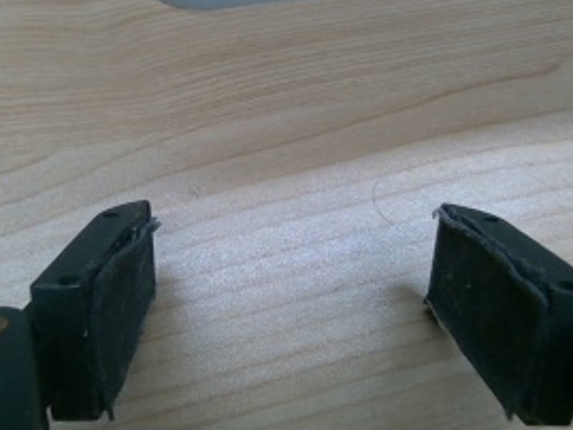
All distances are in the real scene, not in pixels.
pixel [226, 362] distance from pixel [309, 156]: 0.059m
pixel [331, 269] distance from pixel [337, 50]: 0.076m
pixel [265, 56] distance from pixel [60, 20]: 0.070m
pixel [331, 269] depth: 0.112m
